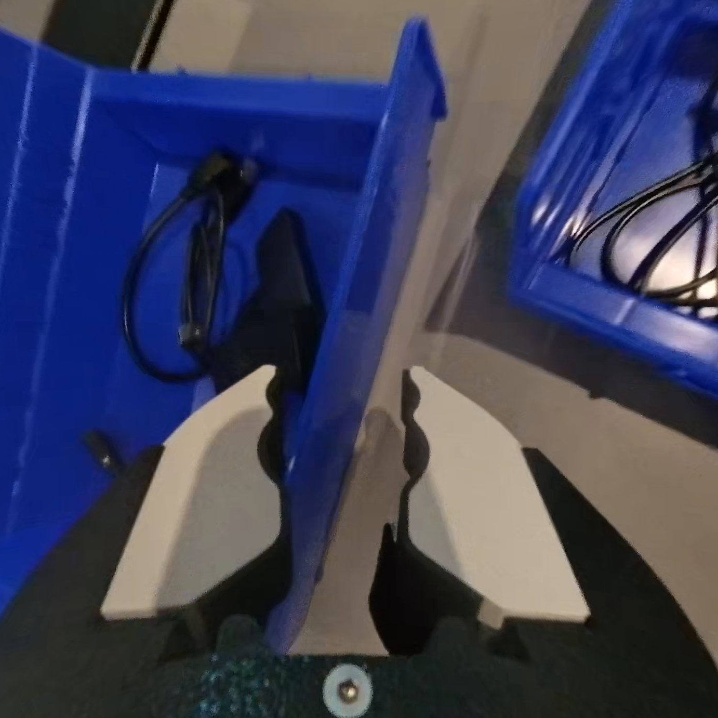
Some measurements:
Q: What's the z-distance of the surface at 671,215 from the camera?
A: About 19 cm.
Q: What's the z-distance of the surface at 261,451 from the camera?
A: About 9 cm.
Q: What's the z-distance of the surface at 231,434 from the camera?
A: About 9 cm.
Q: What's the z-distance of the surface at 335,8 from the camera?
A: About 26 cm.
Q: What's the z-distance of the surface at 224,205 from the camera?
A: About 26 cm.
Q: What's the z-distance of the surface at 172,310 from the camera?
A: About 28 cm.
